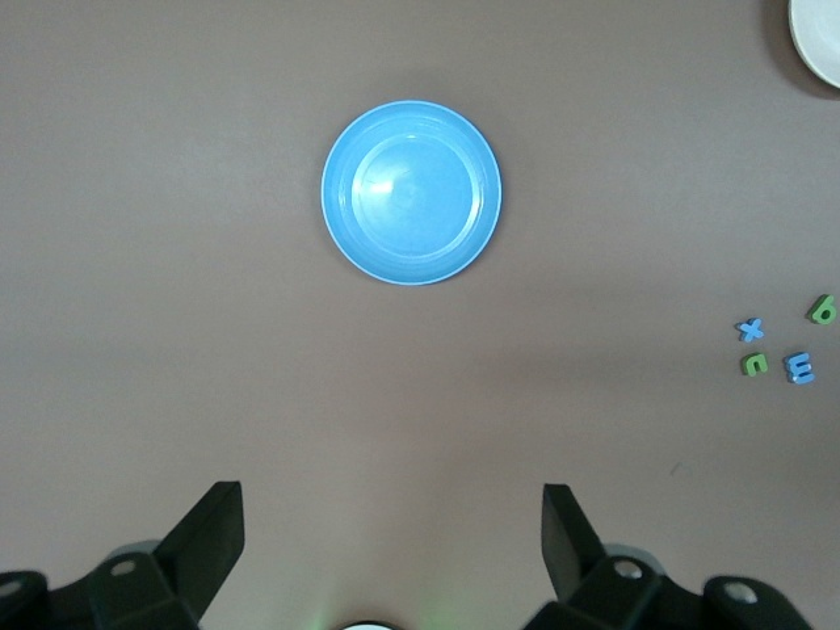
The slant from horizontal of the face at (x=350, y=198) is 19°.
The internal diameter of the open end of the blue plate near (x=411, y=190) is 7 inches.
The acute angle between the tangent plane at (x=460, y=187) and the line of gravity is 84°.
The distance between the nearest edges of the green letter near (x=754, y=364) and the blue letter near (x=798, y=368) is 1 inch.
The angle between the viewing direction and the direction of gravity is 11°.
